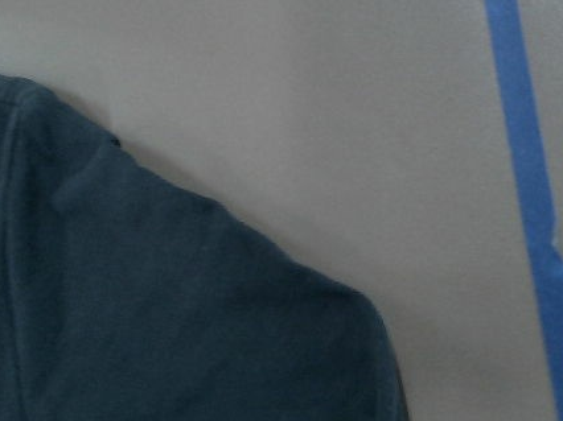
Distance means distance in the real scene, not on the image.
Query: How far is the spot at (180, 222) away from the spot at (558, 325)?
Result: 0.135 m
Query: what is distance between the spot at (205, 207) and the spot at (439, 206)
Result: 0.085 m
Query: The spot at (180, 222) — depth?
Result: 0.232 m
